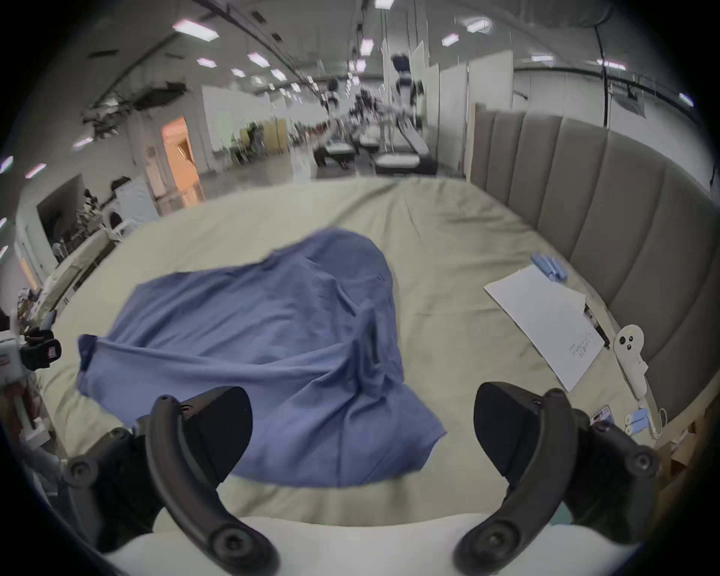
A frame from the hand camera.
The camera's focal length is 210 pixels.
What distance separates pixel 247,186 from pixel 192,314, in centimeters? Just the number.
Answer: 379.6
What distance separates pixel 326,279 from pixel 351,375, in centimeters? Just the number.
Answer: 14.8
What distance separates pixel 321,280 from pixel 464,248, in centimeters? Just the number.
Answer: 29.6
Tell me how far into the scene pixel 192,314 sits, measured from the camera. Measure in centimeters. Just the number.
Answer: 28.6
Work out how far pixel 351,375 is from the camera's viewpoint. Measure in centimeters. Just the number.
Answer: 20.4
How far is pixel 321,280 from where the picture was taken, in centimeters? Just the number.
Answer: 29.8
